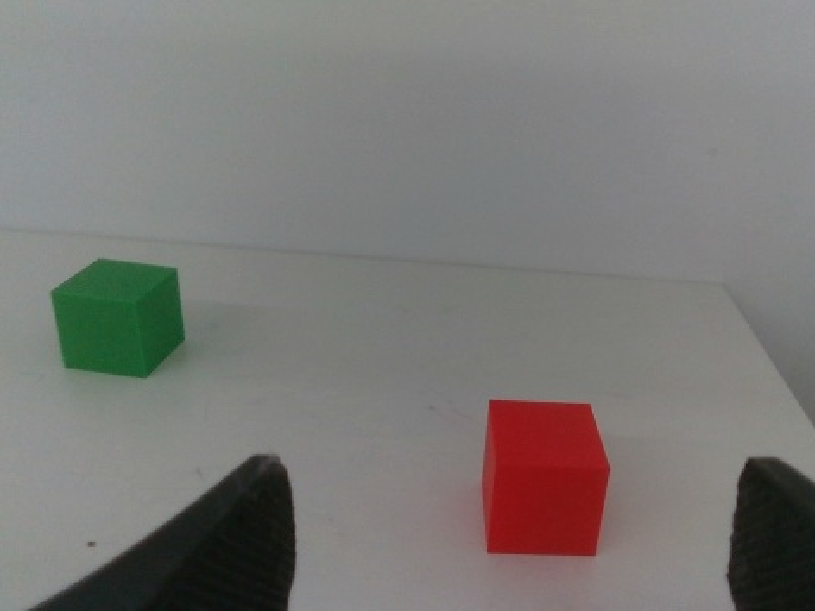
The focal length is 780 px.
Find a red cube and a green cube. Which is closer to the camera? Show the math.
Red cube: pixel (541, 477), depth: about 34.2 cm
Green cube: pixel (116, 314), depth: about 45.8 cm
Compare the depths: 34.2 < 45.8
Closer to the camera: red cube
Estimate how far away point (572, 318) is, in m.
0.60
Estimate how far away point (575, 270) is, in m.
0.68
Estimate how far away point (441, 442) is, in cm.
43.7
